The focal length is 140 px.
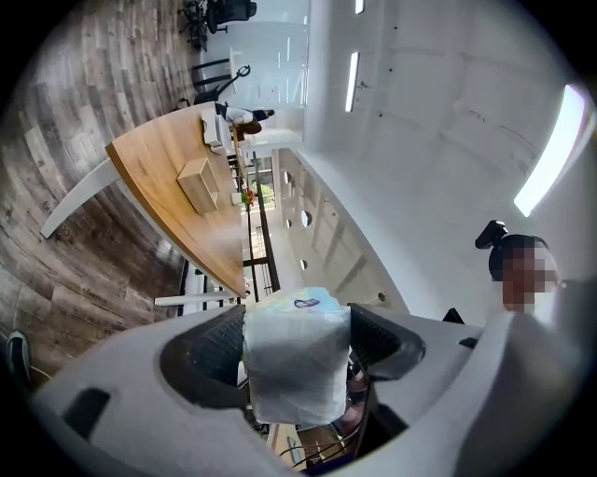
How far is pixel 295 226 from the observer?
6665mm

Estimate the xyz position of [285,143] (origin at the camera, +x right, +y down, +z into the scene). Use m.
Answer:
(-0.324, -2.572, 3.484)

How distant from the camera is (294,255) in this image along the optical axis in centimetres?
668.0

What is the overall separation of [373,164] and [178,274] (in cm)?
410.2

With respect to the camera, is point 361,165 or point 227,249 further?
point 361,165

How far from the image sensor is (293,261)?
6608 millimetres

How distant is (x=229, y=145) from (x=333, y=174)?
94.42 inches

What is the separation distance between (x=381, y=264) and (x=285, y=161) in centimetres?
579.7

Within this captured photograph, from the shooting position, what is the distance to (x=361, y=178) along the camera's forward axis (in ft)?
9.051

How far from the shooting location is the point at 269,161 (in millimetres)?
5959

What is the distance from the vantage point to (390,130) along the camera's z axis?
87.17 inches

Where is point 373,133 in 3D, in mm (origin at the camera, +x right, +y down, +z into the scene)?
(1787, -2422, 2632)

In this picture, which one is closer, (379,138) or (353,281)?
(379,138)

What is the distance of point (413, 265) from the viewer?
1.564m

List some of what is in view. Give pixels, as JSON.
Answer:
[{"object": "packet", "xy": [296, 363]}]

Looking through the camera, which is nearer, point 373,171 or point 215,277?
point 215,277

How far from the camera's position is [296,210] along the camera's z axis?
641.9 centimetres

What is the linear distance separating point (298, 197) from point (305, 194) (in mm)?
435
